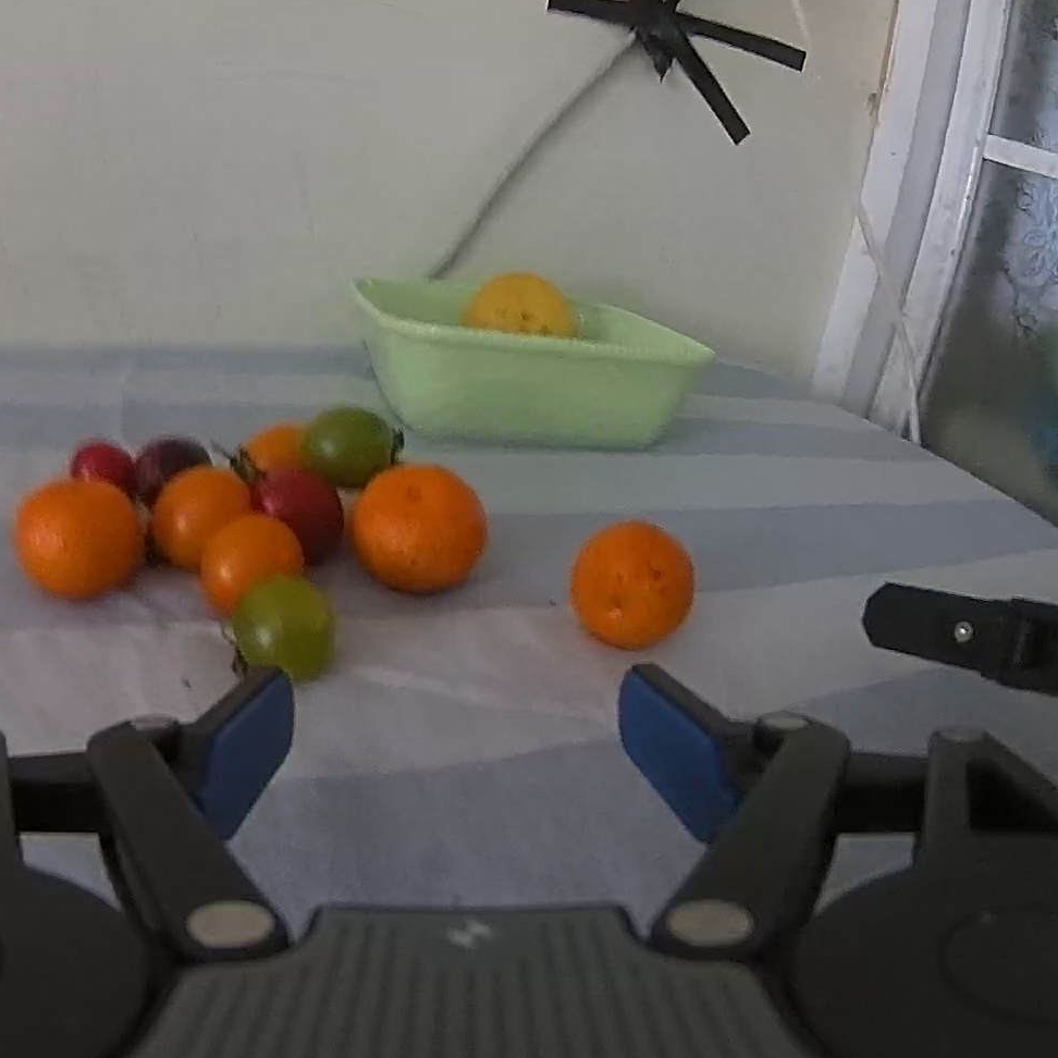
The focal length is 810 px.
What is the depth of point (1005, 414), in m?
0.582
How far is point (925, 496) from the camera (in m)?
0.415
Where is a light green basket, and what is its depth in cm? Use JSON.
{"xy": [615, 386], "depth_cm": 37.6}
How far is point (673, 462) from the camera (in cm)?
39.4
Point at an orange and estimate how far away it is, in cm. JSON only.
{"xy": [416, 524], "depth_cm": 23.7}
